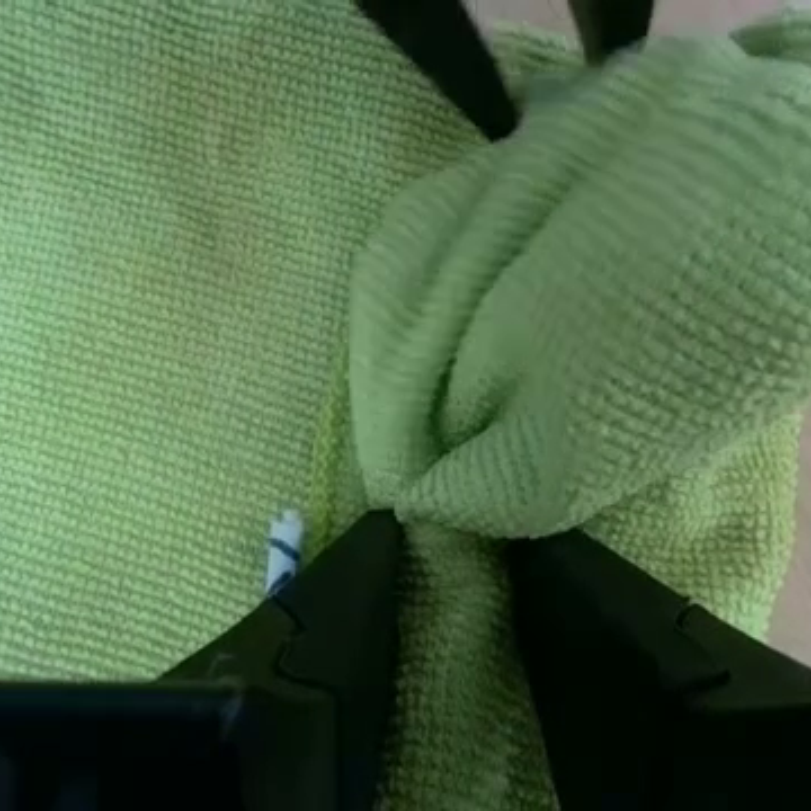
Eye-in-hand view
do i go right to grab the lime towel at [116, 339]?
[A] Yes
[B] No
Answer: [B] No
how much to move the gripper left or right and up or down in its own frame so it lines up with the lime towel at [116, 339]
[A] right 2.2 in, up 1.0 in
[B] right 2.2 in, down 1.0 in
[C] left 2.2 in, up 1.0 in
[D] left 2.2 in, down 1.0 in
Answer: [C] left 2.2 in, up 1.0 in
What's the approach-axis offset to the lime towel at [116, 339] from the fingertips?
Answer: 0.8 in
